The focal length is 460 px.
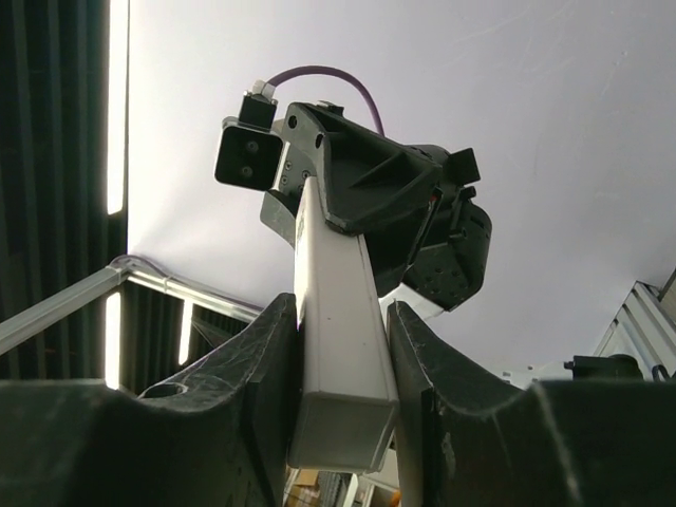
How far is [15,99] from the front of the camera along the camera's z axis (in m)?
2.58

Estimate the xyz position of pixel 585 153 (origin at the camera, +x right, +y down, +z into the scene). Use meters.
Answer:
(0.365, -0.147, 0.656)

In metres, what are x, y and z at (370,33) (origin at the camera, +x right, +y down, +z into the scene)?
(0.049, -0.329, 0.679)

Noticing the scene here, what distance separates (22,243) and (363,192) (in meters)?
3.18

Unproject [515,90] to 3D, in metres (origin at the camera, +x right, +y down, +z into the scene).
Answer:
(0.259, -0.237, 0.652)

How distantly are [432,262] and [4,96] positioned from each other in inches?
119.15

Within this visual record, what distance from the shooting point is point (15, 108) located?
259.4cm

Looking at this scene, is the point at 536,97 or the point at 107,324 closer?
the point at 536,97

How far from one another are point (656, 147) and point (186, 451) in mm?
762

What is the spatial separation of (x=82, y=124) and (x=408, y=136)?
3.02 meters

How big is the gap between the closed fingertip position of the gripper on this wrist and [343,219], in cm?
4.6

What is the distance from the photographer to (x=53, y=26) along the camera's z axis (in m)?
2.72

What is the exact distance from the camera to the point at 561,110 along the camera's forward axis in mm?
645

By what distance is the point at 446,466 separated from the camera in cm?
6.7

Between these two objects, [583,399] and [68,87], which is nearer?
[583,399]

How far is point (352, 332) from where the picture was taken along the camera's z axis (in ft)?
0.44

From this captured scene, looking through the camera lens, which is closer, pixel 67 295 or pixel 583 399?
pixel 583 399

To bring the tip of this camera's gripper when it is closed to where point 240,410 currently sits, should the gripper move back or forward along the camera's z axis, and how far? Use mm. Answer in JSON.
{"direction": "back", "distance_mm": 76}

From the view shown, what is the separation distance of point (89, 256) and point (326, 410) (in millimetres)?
3612

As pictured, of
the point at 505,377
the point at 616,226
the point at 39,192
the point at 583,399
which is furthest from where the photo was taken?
the point at 39,192

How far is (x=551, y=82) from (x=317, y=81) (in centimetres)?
35.1

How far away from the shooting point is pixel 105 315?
3386 mm

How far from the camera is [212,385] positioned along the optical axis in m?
0.08

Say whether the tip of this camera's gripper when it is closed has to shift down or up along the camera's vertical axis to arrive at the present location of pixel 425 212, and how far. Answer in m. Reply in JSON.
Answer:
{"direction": "up", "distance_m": 0.039}

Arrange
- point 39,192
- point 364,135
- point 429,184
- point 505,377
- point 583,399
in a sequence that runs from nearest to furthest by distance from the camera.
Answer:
point 583,399, point 429,184, point 364,135, point 505,377, point 39,192

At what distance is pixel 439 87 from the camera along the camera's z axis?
2.231 ft

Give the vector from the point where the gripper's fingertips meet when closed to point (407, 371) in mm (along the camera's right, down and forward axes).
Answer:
(14, 10, -45)
